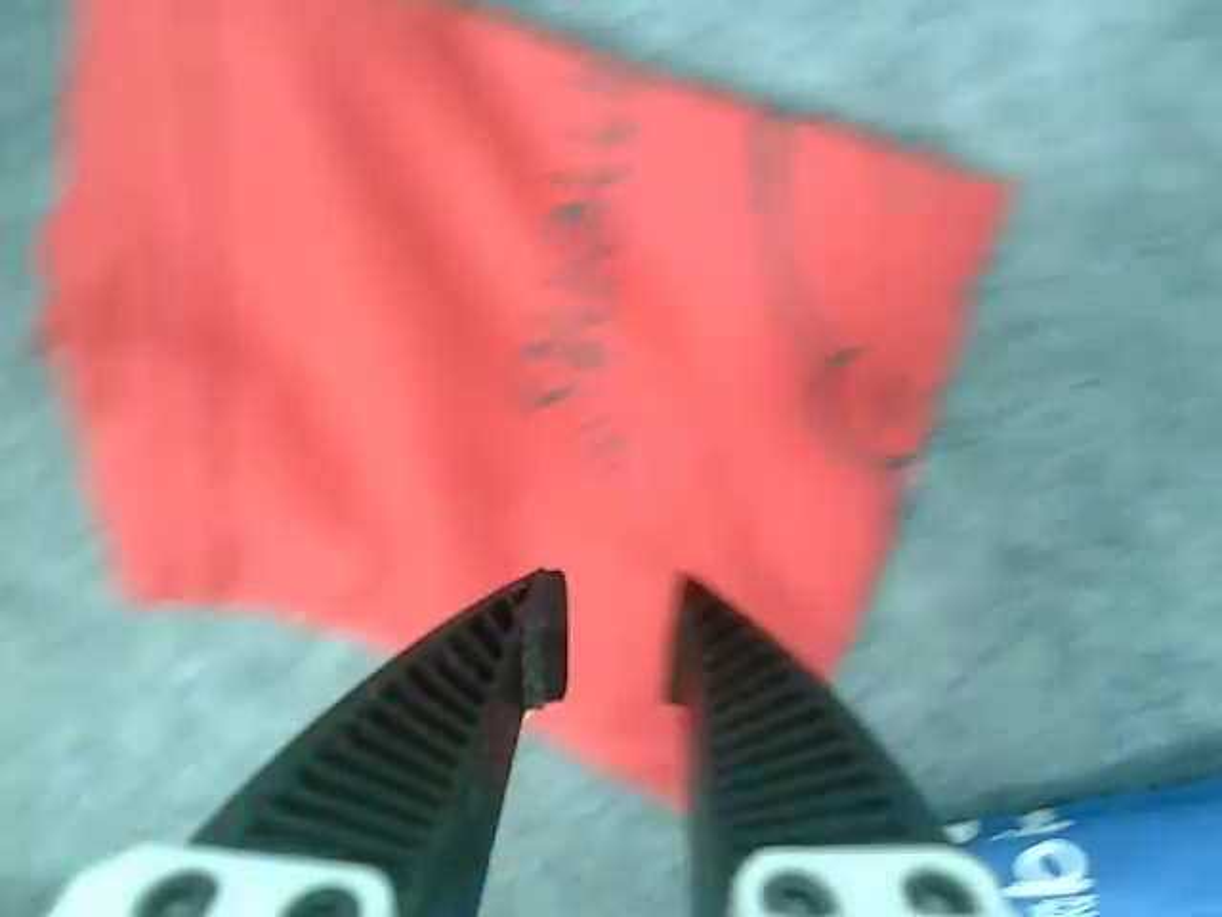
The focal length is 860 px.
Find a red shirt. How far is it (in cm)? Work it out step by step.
Location: (476, 325)
Edges: (48, 228), (893, 510)
Span in pixels = √((893 − 48)² + (510 − 228)²) = 891 px
Actual span ≈ 19.4 cm
Distance = focal length × actual span ÷ span in pixels = 860 × 19.4 ÷ 891 = 18.7 cm
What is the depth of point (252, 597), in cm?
21.1
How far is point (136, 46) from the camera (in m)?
0.164
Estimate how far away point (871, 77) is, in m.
0.170
